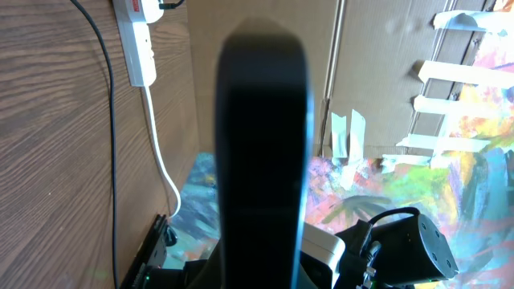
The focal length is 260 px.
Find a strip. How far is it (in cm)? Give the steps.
Location: (416, 140)
Opposite edges: (403, 140), (484, 147)
Apparent size = √((484 − 403)² + (147 − 140)²) = 81 px
Real size ≈ 30.9 cm
Distance = focal length × real size / apparent size = 260 × 30.9 / 81 = 99.2 cm
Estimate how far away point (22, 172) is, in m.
0.241
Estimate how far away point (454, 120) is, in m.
0.900
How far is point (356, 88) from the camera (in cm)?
84.9
